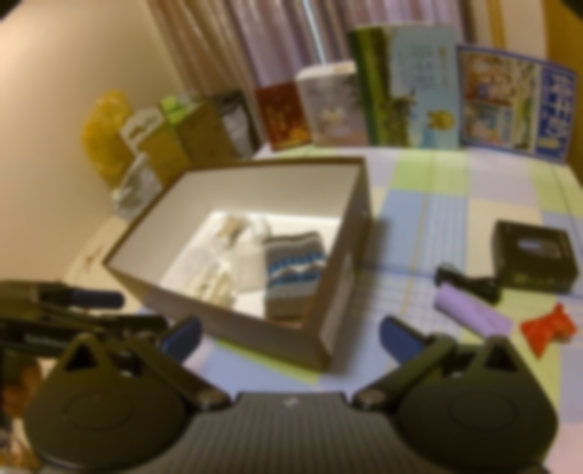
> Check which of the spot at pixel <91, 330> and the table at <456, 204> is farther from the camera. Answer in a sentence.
Seen from the camera, of the spot at pixel <91, 330> and the table at <456, 204> the further one is the table at <456, 204>.
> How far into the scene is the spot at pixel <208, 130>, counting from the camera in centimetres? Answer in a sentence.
Seen from the camera, the spot at pixel <208, 130> lies at a depth of 123.6 cm.
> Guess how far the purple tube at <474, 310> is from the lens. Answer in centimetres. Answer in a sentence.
The range from the camera to the purple tube at <474, 310> is 25.1 cm.
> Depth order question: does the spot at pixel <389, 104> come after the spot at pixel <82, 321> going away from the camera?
yes
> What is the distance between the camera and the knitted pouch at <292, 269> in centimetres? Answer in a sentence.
The distance from the camera to the knitted pouch at <292, 269> is 35.8 cm.
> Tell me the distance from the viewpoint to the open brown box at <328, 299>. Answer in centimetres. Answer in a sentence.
The photo places the open brown box at <328, 299> at a depth of 24.4 cm.
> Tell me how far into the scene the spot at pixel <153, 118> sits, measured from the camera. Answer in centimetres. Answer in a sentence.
The depth of the spot at pixel <153, 118> is 129.2 cm.
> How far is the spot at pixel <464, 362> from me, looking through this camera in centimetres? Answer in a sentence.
Relative to the camera, the spot at pixel <464, 362> sits at a depth of 7.4 cm.
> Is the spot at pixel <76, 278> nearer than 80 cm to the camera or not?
no
